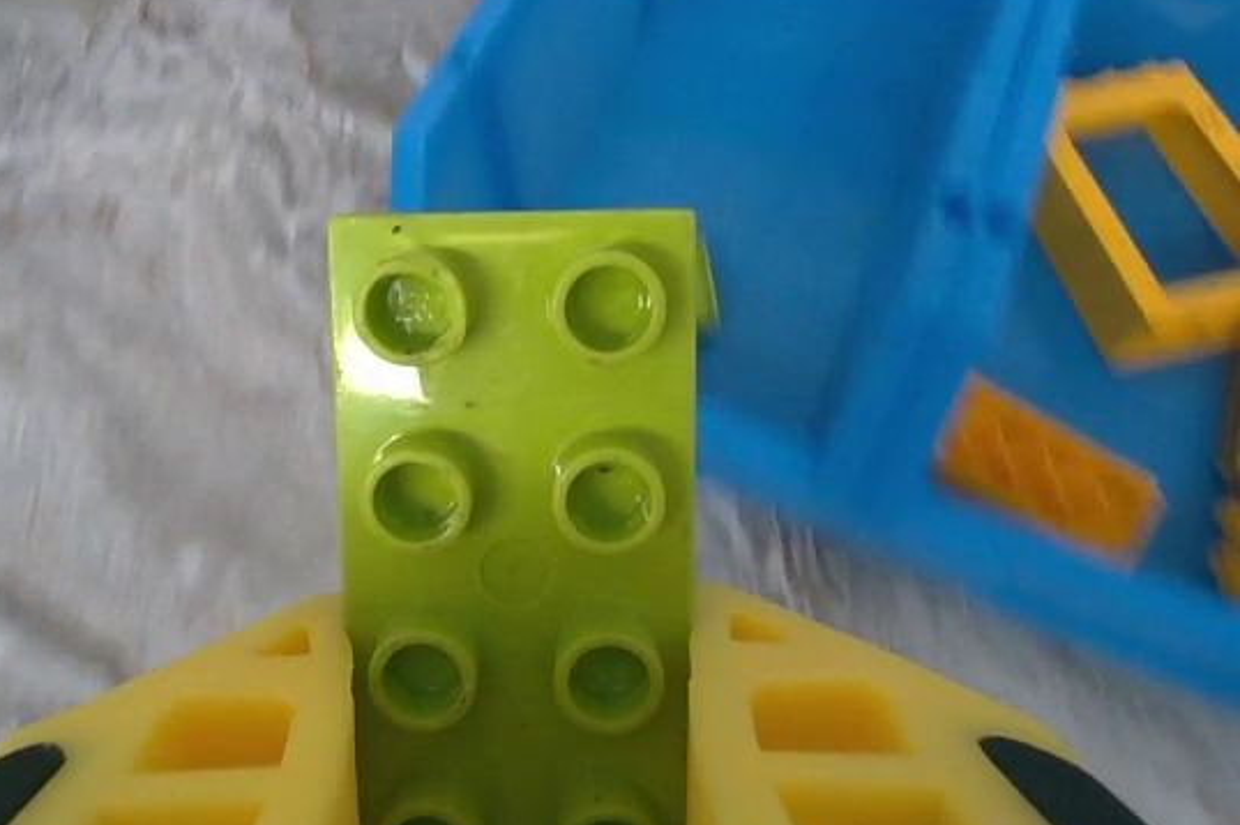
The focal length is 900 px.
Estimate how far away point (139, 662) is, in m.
0.303
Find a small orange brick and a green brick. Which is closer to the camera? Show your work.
Small orange brick: pixel (1012, 459), depth ≈ 27.9 cm
Green brick: pixel (515, 351), depth ≈ 7.8 cm
Comparison: 7.8 < 27.9
Closer: green brick
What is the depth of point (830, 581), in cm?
29.1
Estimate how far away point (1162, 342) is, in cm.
29.7
